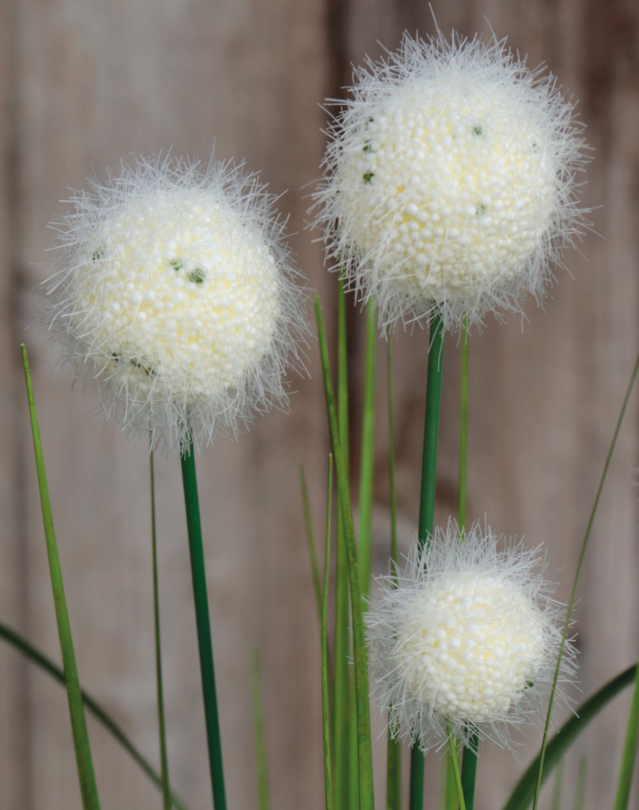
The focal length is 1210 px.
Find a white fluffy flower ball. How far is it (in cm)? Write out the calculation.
Pixel: (451, 181)
Opposite edges: (420, 317), (480, 40)
Span in pixels = √((480 - 420)² + (317 - 40)²) = 283 px
Real span ≈ 6.0 cm
Distance from the camera = focal length × real span / span in pixels = 1210 × 6.0 / 283 = 25.7 cm
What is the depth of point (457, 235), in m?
0.247
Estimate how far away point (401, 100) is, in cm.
25.7
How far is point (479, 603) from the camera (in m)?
0.258
